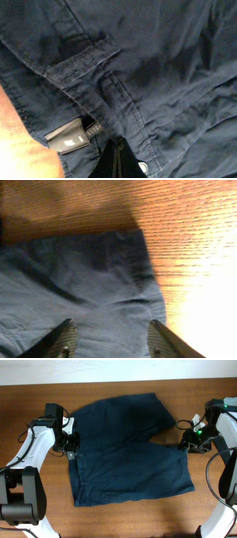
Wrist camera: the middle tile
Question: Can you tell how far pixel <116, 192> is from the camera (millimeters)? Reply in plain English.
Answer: The z-distance from the camera to pixel <116, 192> is 114 mm.

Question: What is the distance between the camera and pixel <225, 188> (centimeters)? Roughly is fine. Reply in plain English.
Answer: The distance between the lens and pixel <225, 188> is 9 cm.

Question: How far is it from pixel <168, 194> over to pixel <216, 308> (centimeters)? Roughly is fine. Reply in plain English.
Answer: Taking depth into account, pixel <168, 194> and pixel <216, 308> are 10 cm apart.

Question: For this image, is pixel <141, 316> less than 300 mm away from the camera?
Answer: Yes.

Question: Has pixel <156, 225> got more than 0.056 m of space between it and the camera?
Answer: Yes.

